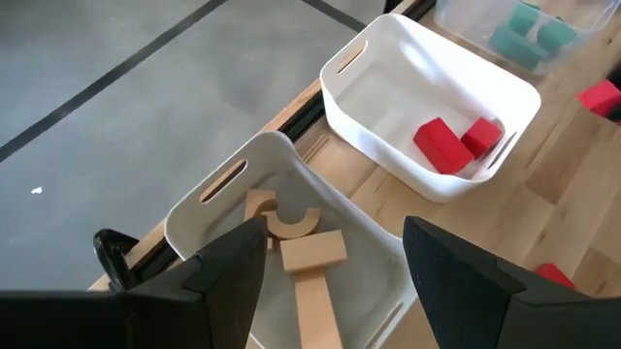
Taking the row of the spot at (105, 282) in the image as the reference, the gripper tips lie above it.
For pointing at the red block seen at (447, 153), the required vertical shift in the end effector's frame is down.
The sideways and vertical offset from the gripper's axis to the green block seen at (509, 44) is 25.3 centimeters right and 8.2 centimeters up.
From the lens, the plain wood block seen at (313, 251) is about 30.5 centimeters away.
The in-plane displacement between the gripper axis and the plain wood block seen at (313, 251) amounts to 1.0 centimeters left and 11.6 centimeters down.
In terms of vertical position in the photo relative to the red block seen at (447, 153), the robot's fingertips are further down.
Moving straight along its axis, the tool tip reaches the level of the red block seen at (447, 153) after 23.8 centimeters.
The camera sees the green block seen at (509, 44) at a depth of 41.8 centimeters.
